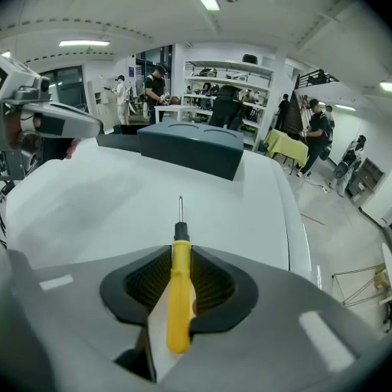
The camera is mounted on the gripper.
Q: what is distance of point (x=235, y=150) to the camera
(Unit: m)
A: 0.193 m.
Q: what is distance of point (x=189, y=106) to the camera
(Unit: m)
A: 2.078 m.
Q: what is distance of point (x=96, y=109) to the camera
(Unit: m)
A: 2.388 m.
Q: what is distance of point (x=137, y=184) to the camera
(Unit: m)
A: 0.201 m.
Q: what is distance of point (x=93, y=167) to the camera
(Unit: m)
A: 0.228 m.
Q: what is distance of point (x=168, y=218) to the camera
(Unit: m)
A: 0.162 m.
